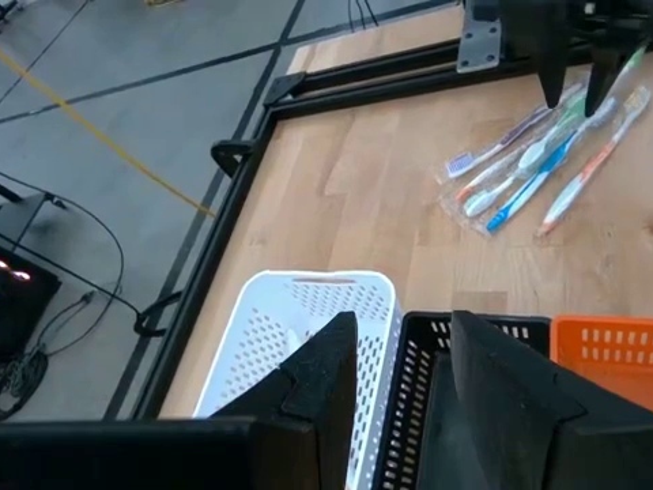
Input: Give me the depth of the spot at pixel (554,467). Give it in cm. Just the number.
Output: 5.7
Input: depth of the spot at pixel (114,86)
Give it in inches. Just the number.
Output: 139.9
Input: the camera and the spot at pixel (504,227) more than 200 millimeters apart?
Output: Yes.
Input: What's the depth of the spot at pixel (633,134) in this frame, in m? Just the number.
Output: 0.395
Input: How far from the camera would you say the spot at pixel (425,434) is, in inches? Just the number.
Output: 13.5
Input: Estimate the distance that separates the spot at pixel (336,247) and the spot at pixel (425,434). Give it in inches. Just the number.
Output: 8.7
